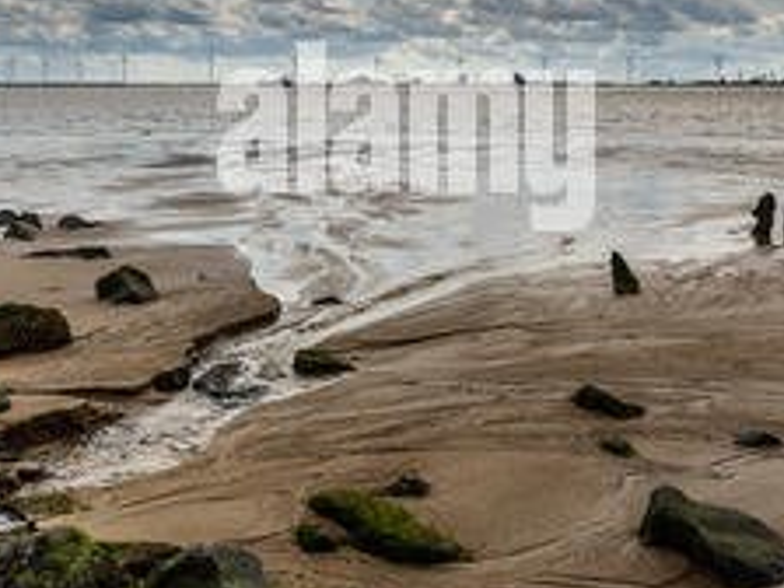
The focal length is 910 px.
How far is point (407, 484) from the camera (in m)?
6.848
